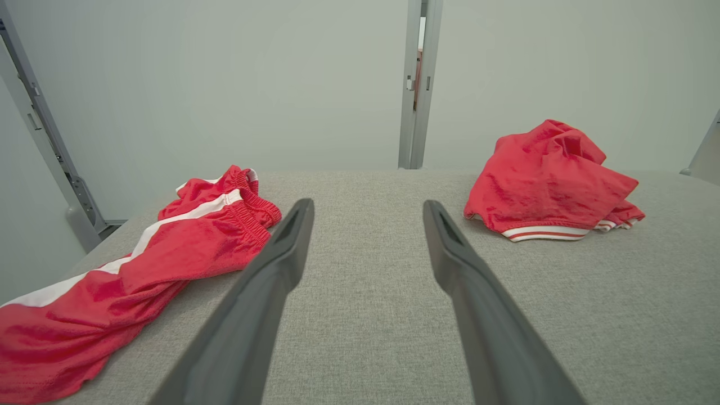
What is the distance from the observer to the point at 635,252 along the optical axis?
29.7cm

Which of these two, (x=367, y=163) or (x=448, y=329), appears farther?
(x=367, y=163)

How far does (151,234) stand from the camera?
0.926ft

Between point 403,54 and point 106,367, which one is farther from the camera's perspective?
point 403,54

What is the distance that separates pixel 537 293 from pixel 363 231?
0.615 ft

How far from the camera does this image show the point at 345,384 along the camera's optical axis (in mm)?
194

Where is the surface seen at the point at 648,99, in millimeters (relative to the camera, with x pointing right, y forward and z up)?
(858, 768, 276)

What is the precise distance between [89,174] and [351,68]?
0.866 metres

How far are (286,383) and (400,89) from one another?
70.6 cm

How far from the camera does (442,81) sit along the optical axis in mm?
734

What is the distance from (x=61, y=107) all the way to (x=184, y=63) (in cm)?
39.8

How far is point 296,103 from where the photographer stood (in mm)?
744

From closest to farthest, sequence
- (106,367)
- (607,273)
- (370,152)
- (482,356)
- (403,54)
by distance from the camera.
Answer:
(482,356) < (106,367) < (607,273) < (403,54) < (370,152)

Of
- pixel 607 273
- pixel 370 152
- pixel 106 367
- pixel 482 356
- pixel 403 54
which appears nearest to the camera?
pixel 482 356

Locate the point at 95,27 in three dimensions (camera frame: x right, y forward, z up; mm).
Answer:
(-652, 637, 409)

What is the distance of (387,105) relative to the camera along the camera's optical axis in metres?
0.756

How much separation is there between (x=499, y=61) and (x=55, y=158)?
1123 mm

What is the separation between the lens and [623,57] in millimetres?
713

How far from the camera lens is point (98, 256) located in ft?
1.060

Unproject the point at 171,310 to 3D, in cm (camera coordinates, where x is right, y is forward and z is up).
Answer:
(-17.0, 24.1, -10.6)

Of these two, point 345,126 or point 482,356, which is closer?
point 482,356

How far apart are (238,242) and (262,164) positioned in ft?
1.917

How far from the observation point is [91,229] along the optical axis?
0.688 metres
